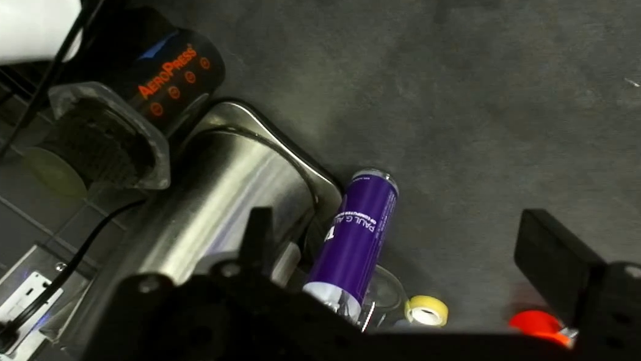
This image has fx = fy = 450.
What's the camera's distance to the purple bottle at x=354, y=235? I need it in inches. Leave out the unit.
14.3
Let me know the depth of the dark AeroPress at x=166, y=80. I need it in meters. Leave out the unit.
0.349
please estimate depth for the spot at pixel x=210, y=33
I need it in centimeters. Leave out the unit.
38.6
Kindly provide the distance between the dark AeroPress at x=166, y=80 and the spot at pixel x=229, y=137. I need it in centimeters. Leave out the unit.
9.5
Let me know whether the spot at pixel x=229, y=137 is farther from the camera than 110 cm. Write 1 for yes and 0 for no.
0
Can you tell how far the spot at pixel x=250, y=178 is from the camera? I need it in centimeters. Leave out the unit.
41.0
